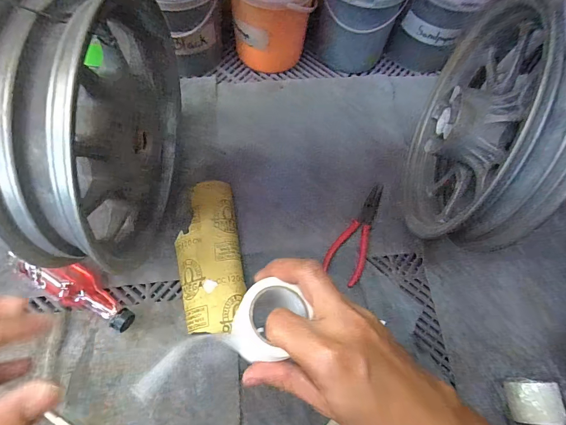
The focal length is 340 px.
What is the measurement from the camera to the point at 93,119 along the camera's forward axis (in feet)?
1.143

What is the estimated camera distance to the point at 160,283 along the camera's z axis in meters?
0.523

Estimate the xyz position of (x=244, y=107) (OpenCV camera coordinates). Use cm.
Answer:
(-7.6, -20.4, 65.3)

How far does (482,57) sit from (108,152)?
55.6 cm

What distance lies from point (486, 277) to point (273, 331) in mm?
483

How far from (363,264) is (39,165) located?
444mm

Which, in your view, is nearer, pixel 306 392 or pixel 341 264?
pixel 306 392

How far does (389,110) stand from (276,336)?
594 mm

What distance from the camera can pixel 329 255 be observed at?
1.806ft

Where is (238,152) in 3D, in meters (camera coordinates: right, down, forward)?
(-0.081, -0.109, 0.610)

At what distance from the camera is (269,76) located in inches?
27.75

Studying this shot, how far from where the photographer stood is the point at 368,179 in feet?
2.031

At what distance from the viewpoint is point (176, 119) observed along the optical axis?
1.828 ft

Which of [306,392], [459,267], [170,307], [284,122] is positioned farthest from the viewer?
[284,122]

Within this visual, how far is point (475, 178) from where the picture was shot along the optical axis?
0.467m

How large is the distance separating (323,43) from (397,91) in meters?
0.189

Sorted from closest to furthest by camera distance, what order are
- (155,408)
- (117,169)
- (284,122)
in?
(117,169), (155,408), (284,122)

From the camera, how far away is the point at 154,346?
48.1 cm

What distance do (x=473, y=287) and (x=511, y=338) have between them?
0.087 m

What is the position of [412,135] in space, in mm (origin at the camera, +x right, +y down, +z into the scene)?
(248, -148, 644)

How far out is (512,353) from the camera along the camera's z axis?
19.83 inches

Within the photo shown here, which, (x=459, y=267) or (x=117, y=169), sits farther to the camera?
(x=459, y=267)
